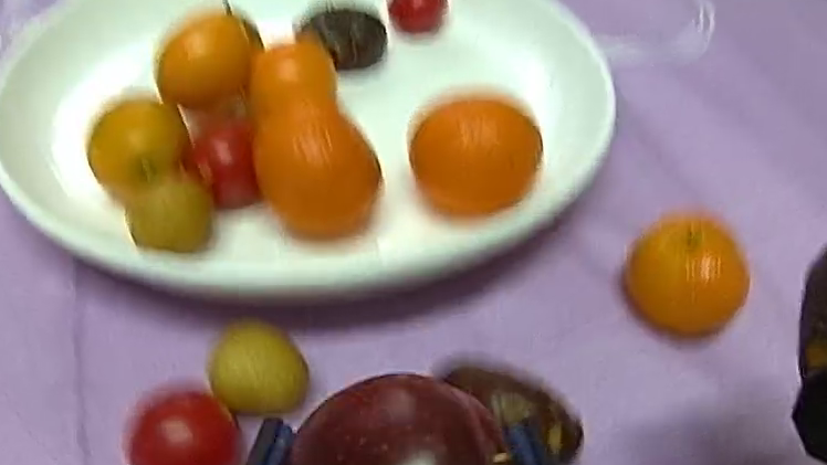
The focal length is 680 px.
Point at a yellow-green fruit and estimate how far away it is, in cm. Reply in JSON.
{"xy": [260, 376], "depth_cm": 17.5}
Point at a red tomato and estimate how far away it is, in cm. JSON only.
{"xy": [179, 435], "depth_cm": 15.5}
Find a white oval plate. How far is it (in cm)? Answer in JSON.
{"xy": [511, 41], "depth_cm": 31.3}
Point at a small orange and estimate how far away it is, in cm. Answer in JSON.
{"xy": [683, 271], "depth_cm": 20.4}
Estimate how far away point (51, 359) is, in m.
0.19
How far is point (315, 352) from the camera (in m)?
0.20
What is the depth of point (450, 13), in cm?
33.0
